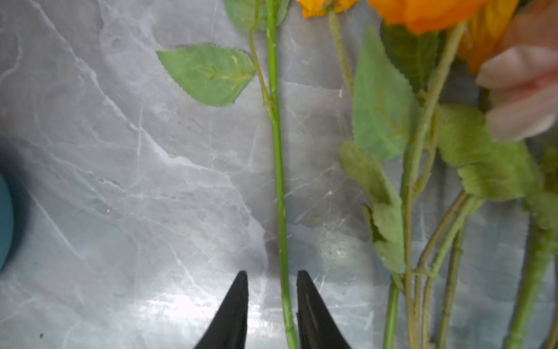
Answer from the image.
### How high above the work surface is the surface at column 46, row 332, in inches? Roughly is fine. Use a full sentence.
Measured up from the work surface, the surface at column 46, row 332 is at 0 in.

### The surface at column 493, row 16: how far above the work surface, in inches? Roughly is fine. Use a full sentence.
Measured up from the work surface, the surface at column 493, row 16 is at 2 in.

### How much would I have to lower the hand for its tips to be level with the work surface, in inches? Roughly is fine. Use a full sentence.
To bring its tips level with the work surface, the hand must descend 1 in.

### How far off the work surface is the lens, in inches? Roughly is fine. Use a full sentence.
The lens's height over the work surface is 5 in.

